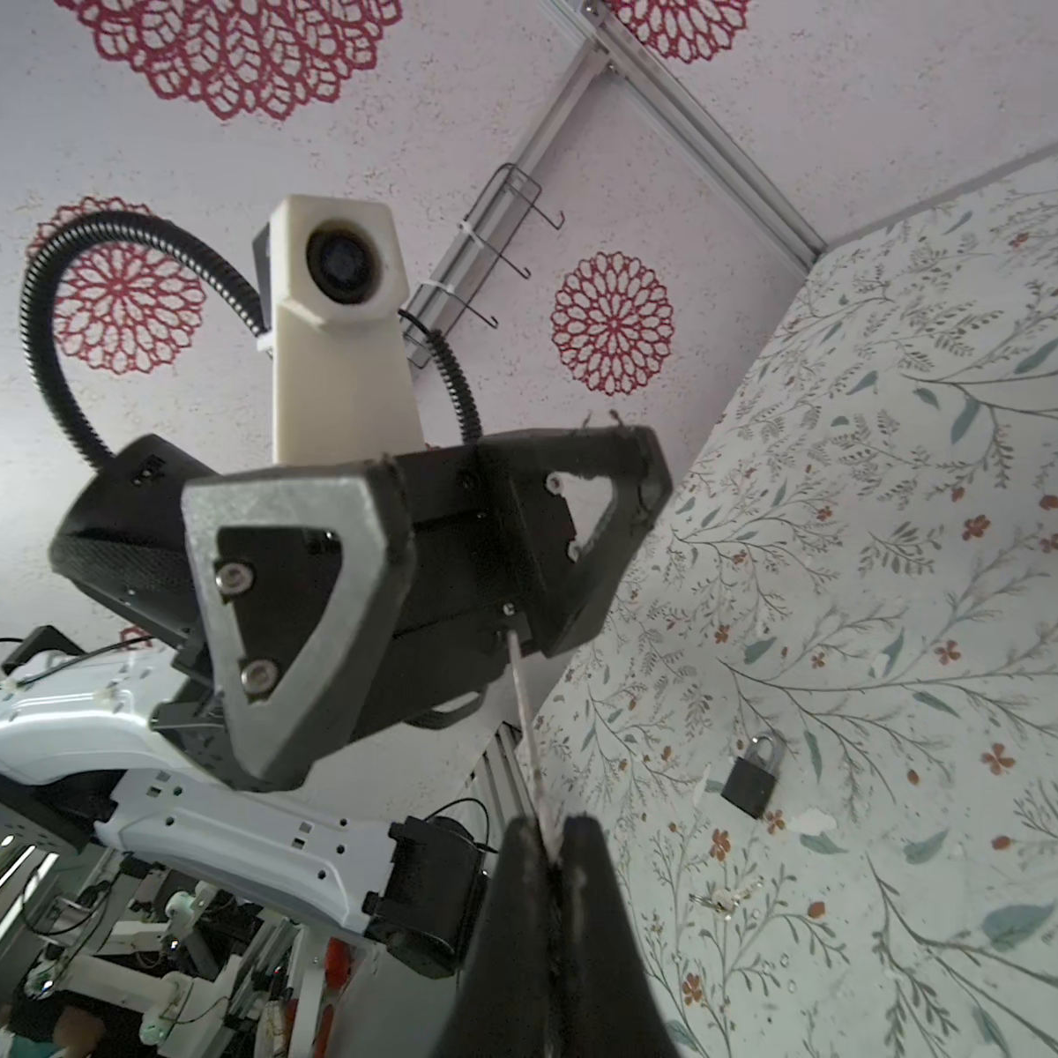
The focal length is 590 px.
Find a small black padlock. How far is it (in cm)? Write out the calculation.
Location: (752, 777)
Opposite edges: (739, 808), (771, 736)
Size in the image = √((771 − 739)² + (808 − 736)²) = 79 px
True size ≈ 5.0 cm
Distance from the camera = focal length × true size ÷ size in the image = 590 × 5.0 ÷ 79 = 37.3 cm
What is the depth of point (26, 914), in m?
0.744
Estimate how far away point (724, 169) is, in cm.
76.6
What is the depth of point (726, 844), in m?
0.391
